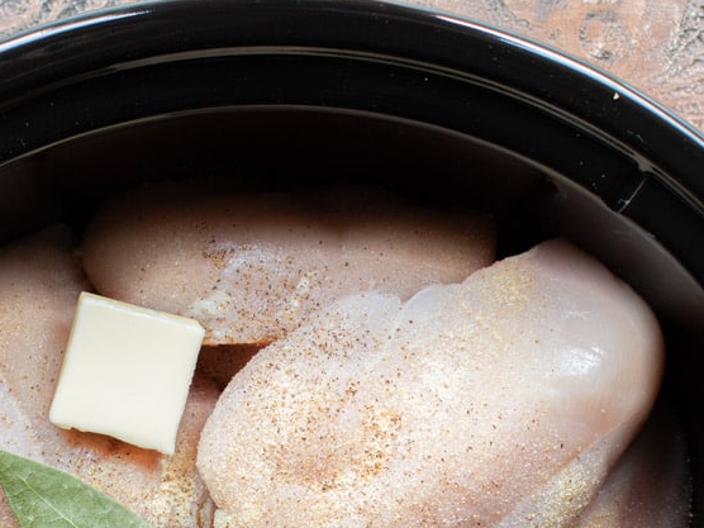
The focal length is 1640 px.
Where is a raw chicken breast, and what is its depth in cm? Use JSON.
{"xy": [433, 436], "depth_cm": 48.5}
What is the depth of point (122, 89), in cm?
44.0
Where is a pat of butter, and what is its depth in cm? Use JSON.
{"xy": [127, 371], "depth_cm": 50.4}
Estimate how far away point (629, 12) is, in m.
0.575
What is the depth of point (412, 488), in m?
0.488
